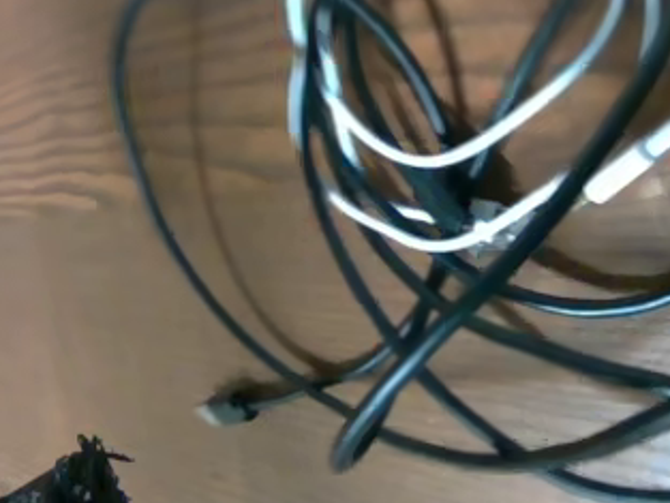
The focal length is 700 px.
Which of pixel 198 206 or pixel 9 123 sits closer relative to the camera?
pixel 198 206

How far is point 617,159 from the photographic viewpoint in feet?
0.534

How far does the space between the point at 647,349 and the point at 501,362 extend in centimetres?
4.6

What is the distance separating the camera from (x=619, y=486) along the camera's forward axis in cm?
17.7

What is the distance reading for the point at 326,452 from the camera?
0.872 ft

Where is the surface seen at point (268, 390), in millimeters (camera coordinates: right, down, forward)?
(-25, 56, 287)

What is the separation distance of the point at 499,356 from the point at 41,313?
1.071 feet

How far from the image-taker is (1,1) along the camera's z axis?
42.7cm

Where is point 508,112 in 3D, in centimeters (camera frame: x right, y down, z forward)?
(4.7, -3.8, 18.4)

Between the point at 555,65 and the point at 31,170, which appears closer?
the point at 555,65

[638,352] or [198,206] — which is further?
[198,206]

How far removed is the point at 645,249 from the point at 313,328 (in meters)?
0.132

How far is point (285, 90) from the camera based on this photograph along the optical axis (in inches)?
10.06

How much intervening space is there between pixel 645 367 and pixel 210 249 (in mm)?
190

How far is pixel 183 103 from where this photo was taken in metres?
0.305

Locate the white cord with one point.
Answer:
(619, 180)

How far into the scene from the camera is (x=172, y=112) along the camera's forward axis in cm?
31.2

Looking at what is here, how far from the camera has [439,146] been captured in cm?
20.4
